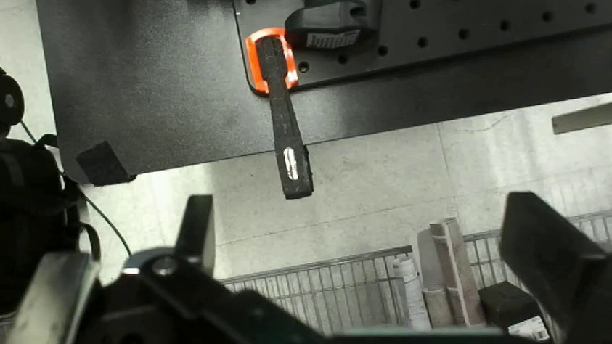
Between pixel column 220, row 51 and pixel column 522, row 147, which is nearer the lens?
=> Out of pixel column 522, row 147 and pixel column 220, row 51, closest to the camera is pixel column 220, row 51.
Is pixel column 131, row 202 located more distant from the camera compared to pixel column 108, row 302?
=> yes
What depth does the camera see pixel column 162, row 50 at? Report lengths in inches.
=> The distance from the camera to pixel column 162, row 50 is 14.2 inches.
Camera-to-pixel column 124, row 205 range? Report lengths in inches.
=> From the lens, pixel column 124, row 205 is about 45.5 inches away.
